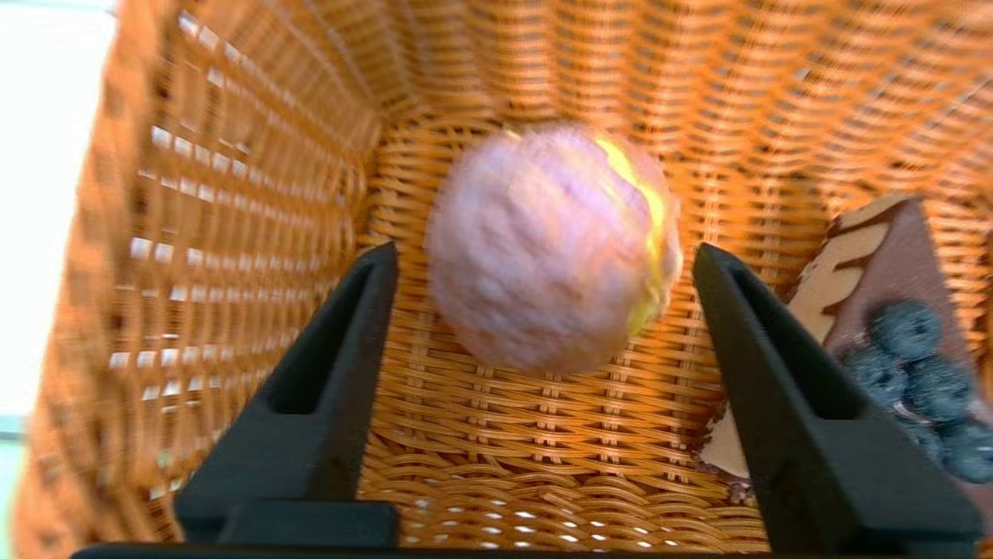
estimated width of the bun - 7 centimeters
